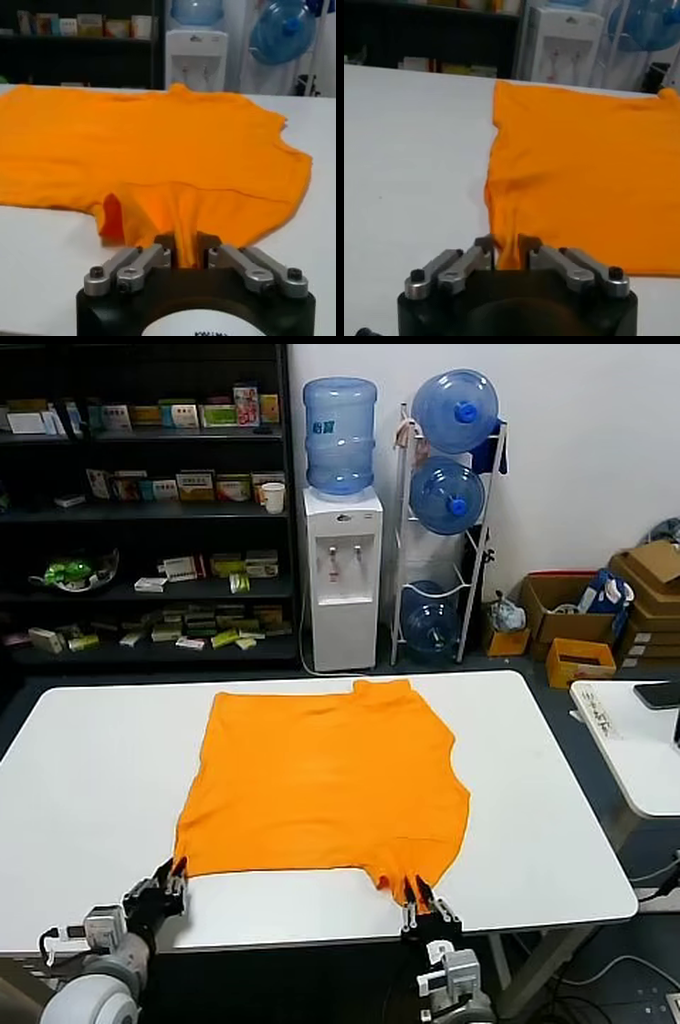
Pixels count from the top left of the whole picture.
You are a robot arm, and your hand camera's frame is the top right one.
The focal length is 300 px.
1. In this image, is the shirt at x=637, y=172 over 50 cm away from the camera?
Nope.
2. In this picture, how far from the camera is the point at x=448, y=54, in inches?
68.2 in.
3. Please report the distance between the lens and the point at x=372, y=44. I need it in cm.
166.0 cm.
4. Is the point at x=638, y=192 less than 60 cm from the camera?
Yep.
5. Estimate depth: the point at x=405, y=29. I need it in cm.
164.1 cm.
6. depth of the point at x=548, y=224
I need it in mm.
260 mm.
